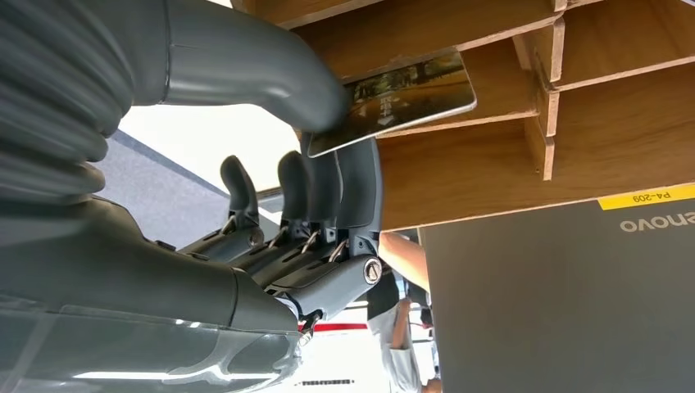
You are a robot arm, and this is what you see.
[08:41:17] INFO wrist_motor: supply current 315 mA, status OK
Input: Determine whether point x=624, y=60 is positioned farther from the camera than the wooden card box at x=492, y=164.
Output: no
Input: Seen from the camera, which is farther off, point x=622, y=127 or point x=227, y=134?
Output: point x=227, y=134
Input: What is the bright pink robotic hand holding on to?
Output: The hand is dark grey, not pink; it holds a thin card.
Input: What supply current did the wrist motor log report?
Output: The log reported a supply current of 315 mA.
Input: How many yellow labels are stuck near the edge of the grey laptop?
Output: There is one yellow label.
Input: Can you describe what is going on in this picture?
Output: A dark robotic hand is holding a thin card with a picture on it next to a wooden rack divided into compartments. A grey laptop lid is beside the rack, and a person is partly visible in the background. The whole view appears upside down.
